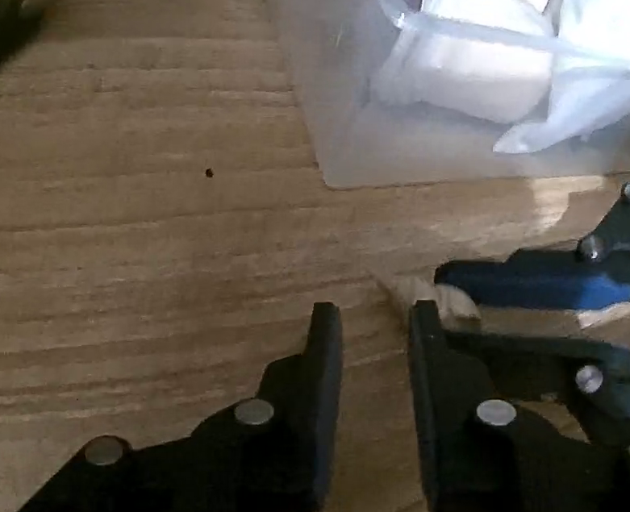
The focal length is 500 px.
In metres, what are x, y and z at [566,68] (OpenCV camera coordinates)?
(0.077, -0.057, 0.130)

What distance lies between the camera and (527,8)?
0.16 meters

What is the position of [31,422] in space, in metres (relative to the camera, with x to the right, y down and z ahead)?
(-0.069, 0.042, 0.102)

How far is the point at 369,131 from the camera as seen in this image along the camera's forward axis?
0.14 m

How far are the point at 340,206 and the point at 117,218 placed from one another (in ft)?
0.23

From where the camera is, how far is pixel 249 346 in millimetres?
130

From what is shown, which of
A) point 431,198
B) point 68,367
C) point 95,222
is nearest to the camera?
point 68,367

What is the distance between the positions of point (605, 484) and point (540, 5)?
248mm

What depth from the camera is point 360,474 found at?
119mm

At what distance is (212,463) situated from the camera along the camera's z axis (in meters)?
0.07

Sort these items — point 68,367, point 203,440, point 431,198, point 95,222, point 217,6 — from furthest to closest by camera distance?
point 217,6 → point 431,198 → point 95,222 → point 68,367 → point 203,440

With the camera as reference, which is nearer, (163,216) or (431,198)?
(163,216)

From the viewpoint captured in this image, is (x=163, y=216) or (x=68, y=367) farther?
(x=163, y=216)

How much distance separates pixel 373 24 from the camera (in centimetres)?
11.2

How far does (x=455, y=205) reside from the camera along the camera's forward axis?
178 millimetres

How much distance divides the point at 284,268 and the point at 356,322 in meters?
0.03

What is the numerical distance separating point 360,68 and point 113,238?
3.27 inches

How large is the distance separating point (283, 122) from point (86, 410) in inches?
4.61

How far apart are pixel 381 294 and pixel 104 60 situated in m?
0.13

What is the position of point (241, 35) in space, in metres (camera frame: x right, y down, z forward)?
(-0.033, -0.091, 0.193)

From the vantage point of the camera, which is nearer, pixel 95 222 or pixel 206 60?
pixel 95 222

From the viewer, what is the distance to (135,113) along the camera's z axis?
0.515ft

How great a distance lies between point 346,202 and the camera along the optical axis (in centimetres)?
16.4
